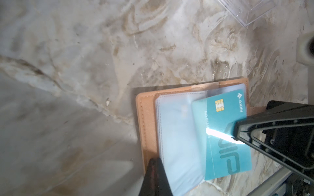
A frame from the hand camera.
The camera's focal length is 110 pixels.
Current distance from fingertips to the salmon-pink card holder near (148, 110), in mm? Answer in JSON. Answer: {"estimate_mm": 45}
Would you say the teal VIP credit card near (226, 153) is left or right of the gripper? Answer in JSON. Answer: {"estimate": "right"}
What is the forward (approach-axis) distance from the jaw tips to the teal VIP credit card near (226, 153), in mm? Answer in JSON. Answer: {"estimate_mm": 21}
